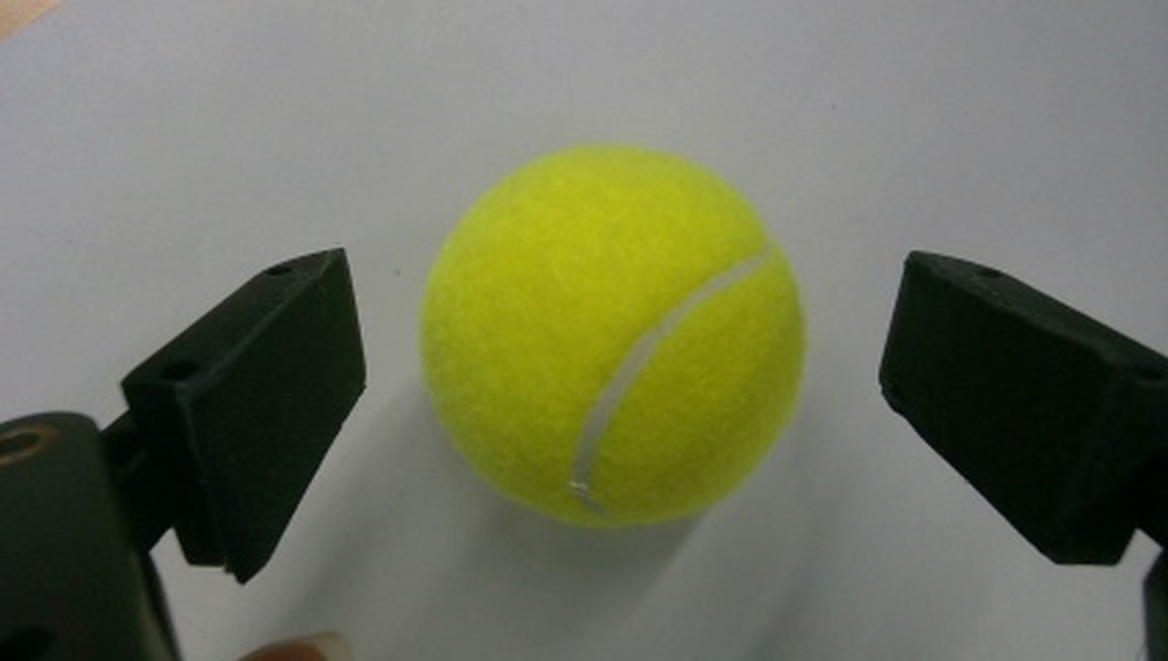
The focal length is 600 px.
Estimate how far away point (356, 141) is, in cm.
14.8
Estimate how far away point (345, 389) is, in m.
0.090
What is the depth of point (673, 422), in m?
0.081
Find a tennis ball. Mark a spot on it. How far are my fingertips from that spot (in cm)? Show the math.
Where the fingertips would meet: pixel (610, 305), depth ~ 10.8 cm
Tennis ball: pixel (615, 315), depth ~ 7.8 cm
Forward = object depth - fingertip depth = 7.8 - 10.8 = -3.0 cm
Right of the fingertips ~ -0.1 cm
Down from the fingertips ~ 0.3 cm
Total distance = sqrt(forward**2 + right**2 + down**2) = sqrt((-3.0)**2 + (-0.1)**2 + 0.3**2) = 3.0 cm
